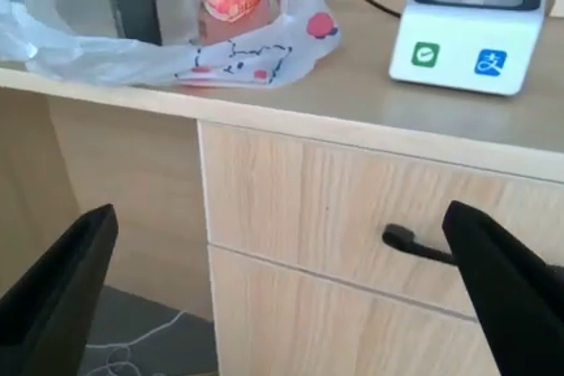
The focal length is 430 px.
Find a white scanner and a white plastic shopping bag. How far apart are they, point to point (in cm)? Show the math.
White scanner: at (466, 39), depth ~ 31.1 cm
White plastic shopping bag: at (130, 63), depth ~ 28.7 cm
Offset in the image plane ~ 24.1 cm
Depth offset = 31.1 - 28.7 = 2.4 cm
Total distance = sqrt(offset in the image plane**2 + depth offset**2) = sqrt(24.1**2 + 2.4**2) = 24.2 cm
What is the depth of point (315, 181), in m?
0.335
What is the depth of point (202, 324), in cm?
125.0
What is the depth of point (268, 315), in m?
0.456
